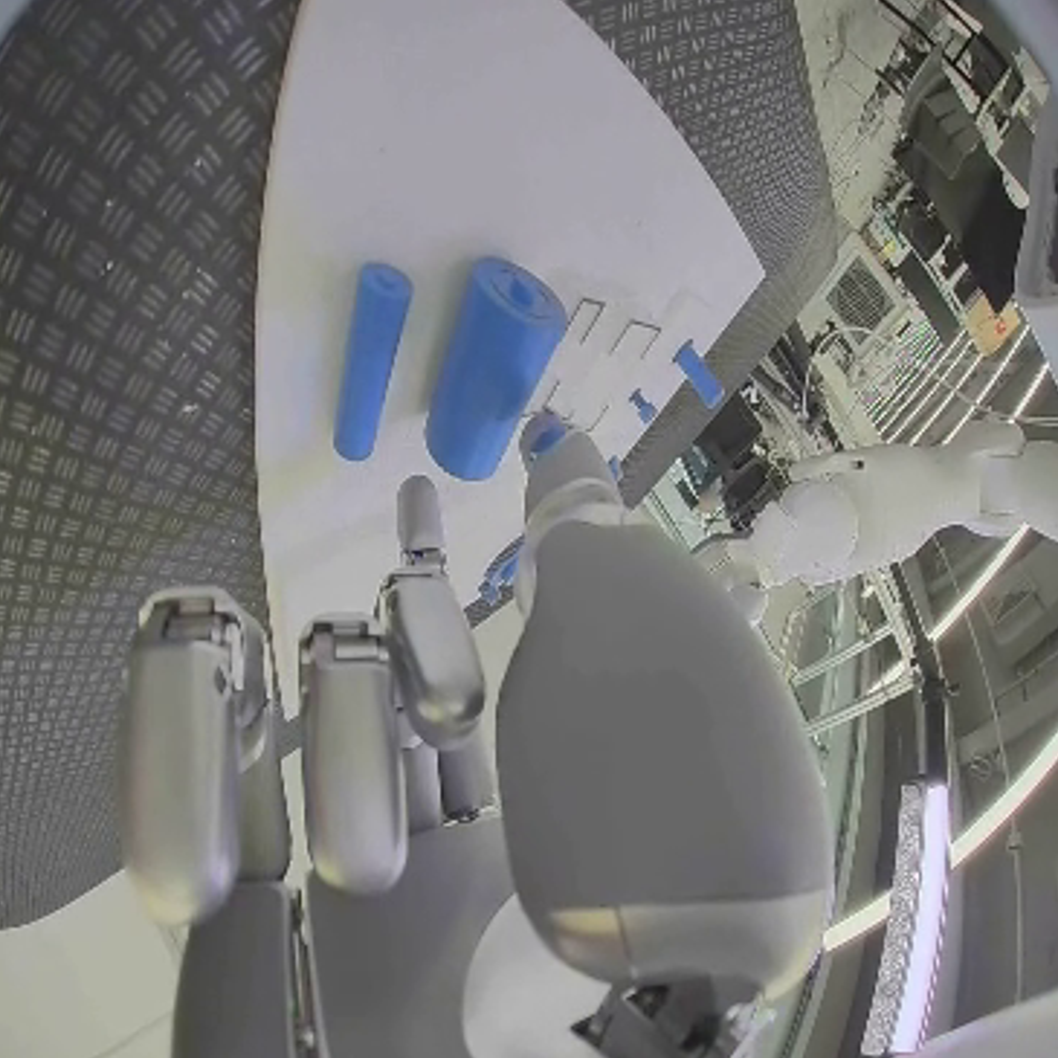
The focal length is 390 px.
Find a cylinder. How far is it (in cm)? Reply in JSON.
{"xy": [494, 366], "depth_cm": 11.2}
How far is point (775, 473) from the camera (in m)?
1.520
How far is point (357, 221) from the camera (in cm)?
7.6
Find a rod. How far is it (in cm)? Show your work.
Position in the image: (369, 355)
Opposite edges: (355, 458), (387, 266)
Apparent size = sqrt((387 - 355)**2 + (458 - 266)**2) = 195 px
Physical size ~ 5.0 cm
Depth = focal length * physical size / apparent size = 390 * 5.0 / 195 = 10.0 cm
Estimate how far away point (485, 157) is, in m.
0.081
